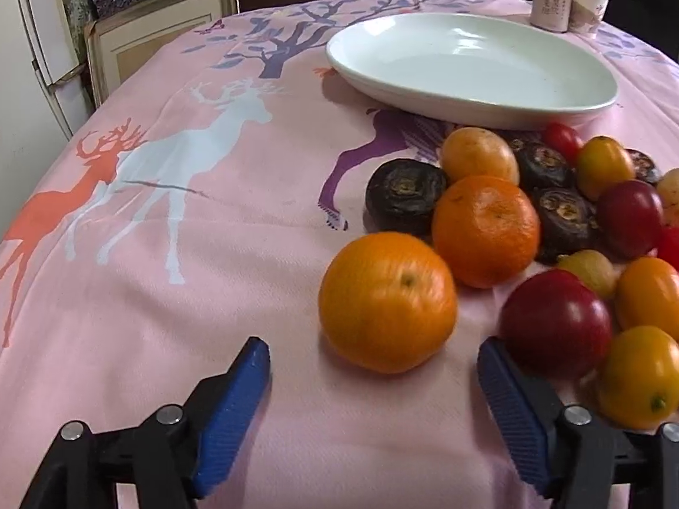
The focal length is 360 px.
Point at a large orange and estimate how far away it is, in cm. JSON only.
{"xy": [386, 303], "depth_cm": 10.3}
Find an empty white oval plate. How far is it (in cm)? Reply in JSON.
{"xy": [471, 65], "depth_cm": 30.2}
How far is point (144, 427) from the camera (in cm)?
6.5
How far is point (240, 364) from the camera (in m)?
0.099
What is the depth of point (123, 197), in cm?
19.9
